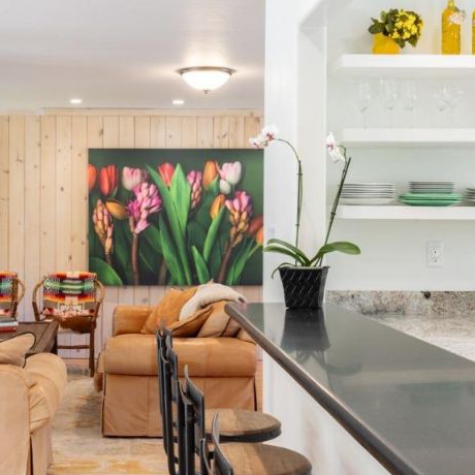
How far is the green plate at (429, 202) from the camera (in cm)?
348.4
